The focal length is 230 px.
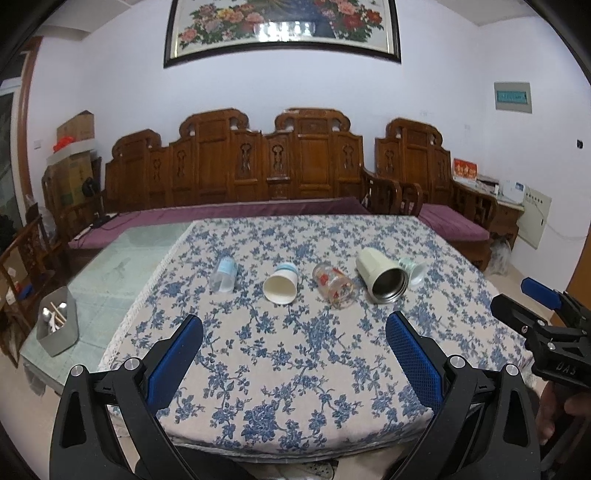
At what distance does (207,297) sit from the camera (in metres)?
0.483

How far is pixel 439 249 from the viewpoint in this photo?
676 mm

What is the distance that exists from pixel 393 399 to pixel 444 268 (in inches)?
18.11

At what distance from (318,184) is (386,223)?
76.0cm

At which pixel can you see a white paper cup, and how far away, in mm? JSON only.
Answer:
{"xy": [282, 283], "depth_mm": 455}

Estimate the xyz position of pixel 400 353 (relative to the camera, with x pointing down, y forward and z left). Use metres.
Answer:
(0.051, 0.095, -0.052)

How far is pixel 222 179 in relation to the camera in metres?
1.474

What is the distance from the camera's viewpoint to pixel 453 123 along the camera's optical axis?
1.351 m

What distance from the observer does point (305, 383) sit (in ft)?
1.000

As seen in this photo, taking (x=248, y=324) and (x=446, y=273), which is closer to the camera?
(x=248, y=324)

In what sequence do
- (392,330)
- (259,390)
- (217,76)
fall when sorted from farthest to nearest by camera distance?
1. (217,76)
2. (259,390)
3. (392,330)

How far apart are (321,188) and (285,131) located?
475 mm

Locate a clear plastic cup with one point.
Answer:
[224, 275]

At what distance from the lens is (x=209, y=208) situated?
54.59 inches

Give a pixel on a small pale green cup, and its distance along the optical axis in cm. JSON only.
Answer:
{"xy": [414, 270], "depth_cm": 49.7}

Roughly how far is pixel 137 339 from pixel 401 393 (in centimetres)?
48.9

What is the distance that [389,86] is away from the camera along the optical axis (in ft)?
4.140

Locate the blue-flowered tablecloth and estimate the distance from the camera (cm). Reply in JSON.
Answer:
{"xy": [296, 362], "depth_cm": 34.2}

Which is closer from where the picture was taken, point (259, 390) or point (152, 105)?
point (259, 390)

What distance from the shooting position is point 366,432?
0.228 meters

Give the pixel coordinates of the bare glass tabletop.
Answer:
[107,270]

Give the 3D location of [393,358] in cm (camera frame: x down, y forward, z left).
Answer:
(18.8, 33.7, -17.1)

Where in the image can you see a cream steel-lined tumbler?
(382, 275)
